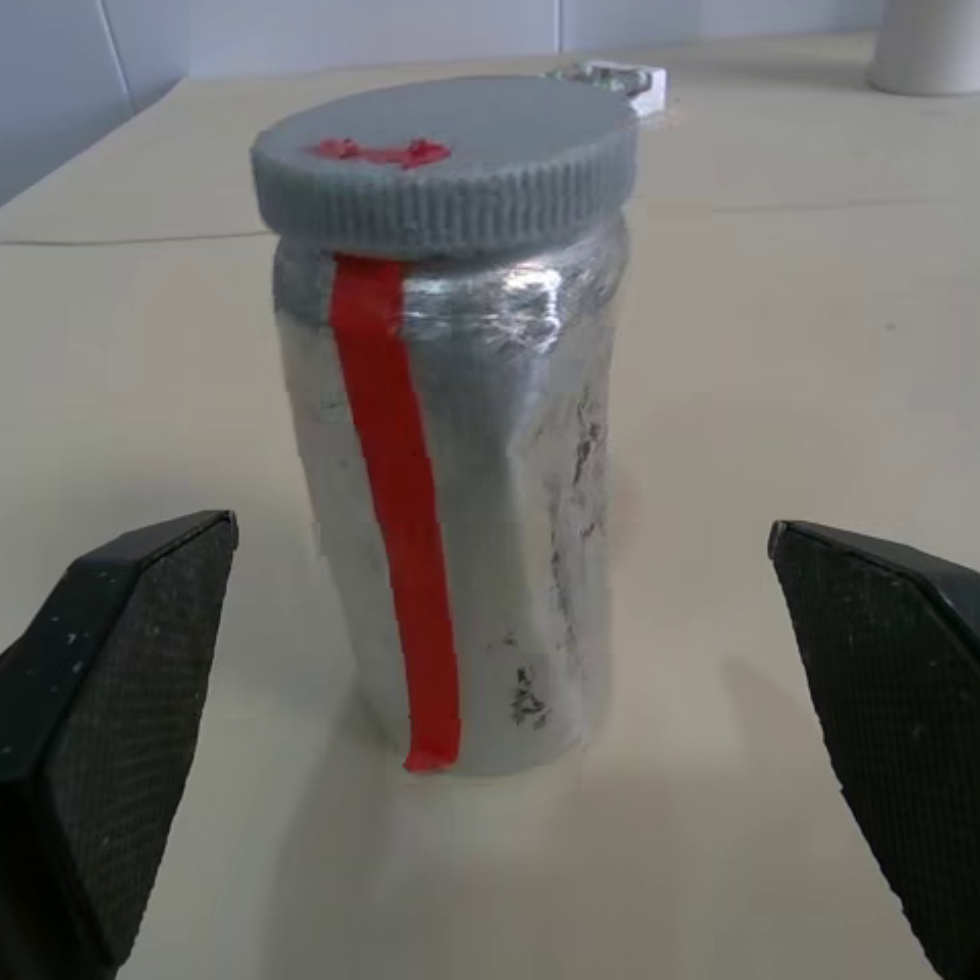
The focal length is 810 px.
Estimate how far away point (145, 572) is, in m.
0.07
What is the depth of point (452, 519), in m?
0.11
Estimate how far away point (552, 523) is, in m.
0.11
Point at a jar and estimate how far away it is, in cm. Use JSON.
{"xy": [448, 429], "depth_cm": 9.9}
